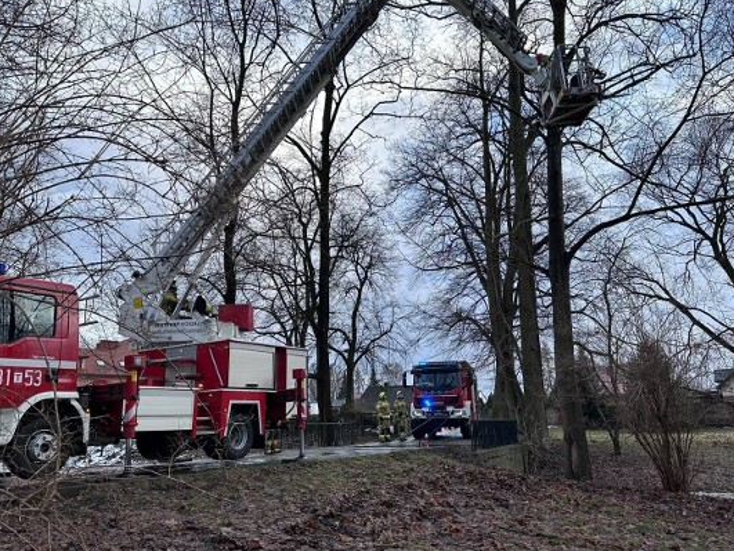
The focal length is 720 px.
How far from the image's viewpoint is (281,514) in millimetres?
8509

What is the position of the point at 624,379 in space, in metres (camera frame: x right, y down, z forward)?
(5.11, 2.06, 14.24)

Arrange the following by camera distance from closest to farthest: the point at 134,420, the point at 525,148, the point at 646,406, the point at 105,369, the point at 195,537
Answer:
1. the point at 105,369
2. the point at 195,537
3. the point at 134,420
4. the point at 646,406
5. the point at 525,148

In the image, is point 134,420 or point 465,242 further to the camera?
point 465,242

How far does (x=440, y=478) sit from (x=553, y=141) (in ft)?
26.8

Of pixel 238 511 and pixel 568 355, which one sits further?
pixel 568 355

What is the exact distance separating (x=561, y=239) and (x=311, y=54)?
782 cm

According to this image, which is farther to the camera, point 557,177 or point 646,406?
point 557,177

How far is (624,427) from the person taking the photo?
15418 millimetres

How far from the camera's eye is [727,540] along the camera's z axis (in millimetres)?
9357

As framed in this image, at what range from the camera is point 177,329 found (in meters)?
12.5

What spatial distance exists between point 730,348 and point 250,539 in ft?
41.9

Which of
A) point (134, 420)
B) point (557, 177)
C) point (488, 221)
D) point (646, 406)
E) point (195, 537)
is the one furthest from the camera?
point (488, 221)

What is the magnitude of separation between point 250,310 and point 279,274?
8329mm

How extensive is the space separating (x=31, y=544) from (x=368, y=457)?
405 inches

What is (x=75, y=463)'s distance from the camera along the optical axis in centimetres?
356

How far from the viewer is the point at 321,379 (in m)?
22.5

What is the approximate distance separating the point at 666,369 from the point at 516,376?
37.9 ft

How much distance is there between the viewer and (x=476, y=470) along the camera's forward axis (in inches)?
528

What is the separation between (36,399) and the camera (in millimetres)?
7215

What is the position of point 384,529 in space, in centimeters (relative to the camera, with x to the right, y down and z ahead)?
(20, 287, 813)

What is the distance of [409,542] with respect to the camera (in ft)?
25.1

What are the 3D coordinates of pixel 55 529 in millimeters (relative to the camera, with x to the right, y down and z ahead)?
(-1264, 1033, 2938)
